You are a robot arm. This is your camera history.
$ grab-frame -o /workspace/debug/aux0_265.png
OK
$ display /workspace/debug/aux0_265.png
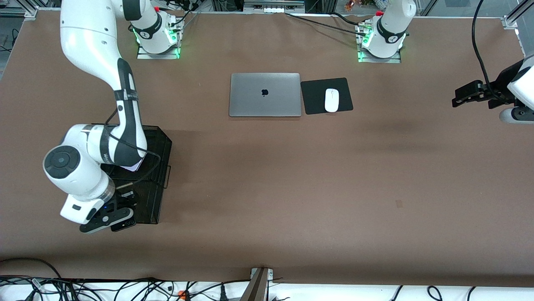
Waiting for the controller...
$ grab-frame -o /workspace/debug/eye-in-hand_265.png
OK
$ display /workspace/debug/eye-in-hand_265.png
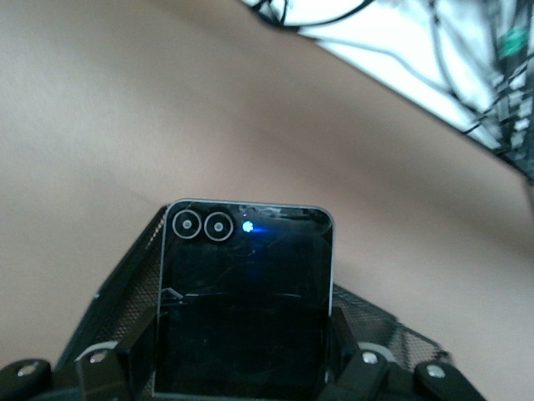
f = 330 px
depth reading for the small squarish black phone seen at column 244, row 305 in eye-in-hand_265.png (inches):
5.6
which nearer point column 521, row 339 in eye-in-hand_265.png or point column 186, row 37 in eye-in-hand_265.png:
point column 186, row 37 in eye-in-hand_265.png
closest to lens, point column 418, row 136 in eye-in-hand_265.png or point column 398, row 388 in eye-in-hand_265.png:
point column 398, row 388 in eye-in-hand_265.png
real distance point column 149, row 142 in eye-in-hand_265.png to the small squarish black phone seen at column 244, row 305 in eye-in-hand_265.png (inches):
7.4
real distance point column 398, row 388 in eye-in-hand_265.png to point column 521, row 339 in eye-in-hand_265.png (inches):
14.0
